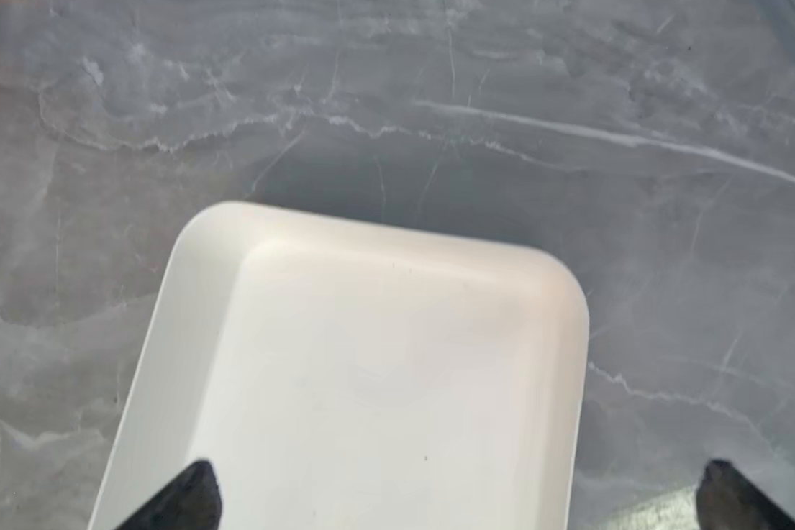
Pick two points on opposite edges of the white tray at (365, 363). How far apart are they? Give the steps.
True size: about 19.6 cm
Edges: (123, 417), (571, 467)
Apparent size = sqrt((571 - 123)^2 + (467 - 417)^2) = 451 px
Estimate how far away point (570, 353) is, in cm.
21.9
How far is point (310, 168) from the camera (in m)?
0.272
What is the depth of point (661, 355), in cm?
22.1
